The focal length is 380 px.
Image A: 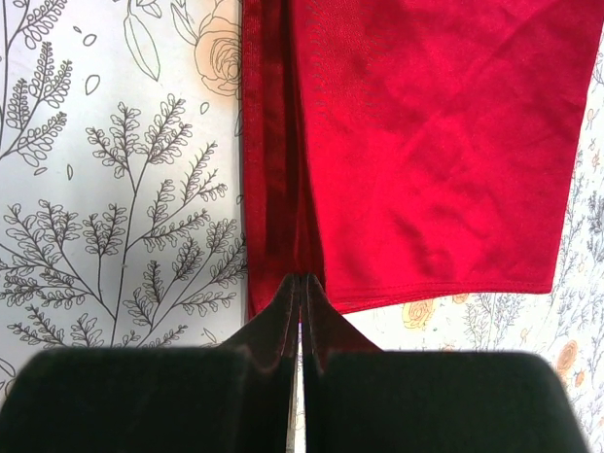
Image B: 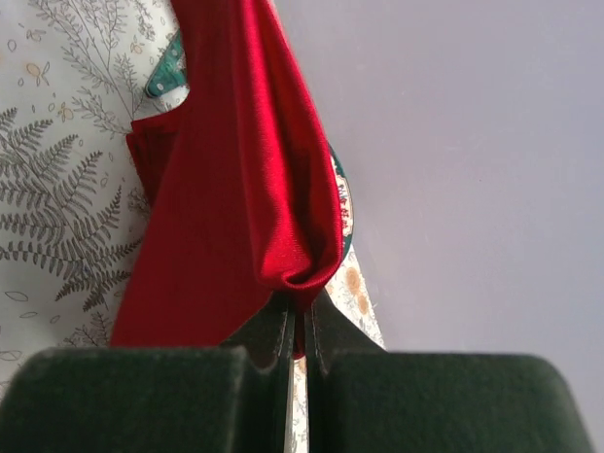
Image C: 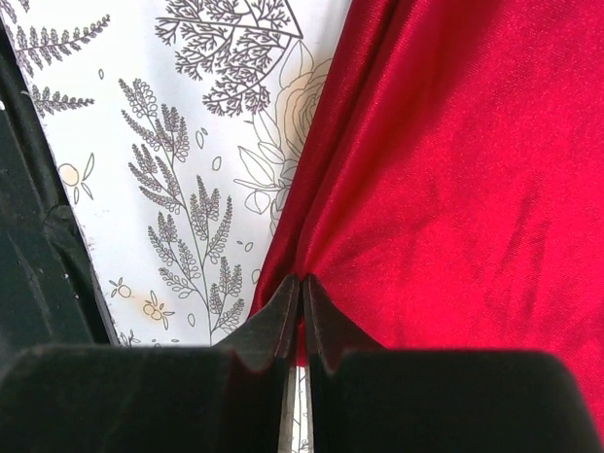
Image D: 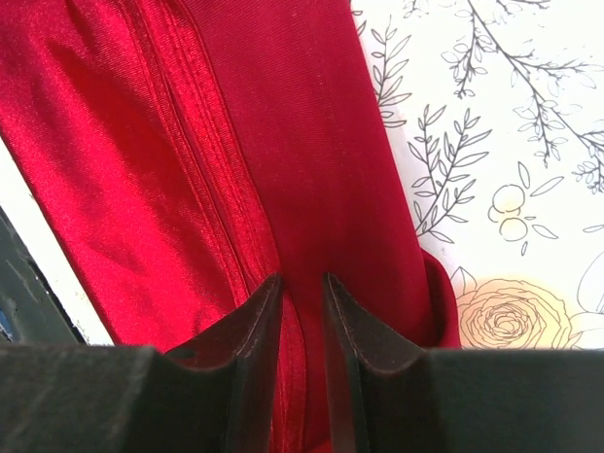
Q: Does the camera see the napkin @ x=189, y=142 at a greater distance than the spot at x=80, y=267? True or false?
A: False
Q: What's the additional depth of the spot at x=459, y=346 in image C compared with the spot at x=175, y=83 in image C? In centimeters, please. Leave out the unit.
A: 2.9
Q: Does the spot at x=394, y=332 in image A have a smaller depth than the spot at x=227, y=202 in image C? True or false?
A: False
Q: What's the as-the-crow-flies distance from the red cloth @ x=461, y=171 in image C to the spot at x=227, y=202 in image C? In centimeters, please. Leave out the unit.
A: 8.6
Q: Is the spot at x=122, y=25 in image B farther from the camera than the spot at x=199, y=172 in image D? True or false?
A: True
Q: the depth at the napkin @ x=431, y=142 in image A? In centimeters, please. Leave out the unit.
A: 20.2
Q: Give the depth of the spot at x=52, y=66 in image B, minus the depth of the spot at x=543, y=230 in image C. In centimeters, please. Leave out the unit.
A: 13.7
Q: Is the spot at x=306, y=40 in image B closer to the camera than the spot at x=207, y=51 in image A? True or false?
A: False
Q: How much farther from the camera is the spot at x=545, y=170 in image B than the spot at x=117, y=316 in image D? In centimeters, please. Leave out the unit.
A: 24.3
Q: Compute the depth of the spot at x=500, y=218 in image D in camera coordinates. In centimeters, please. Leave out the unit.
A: 12.2
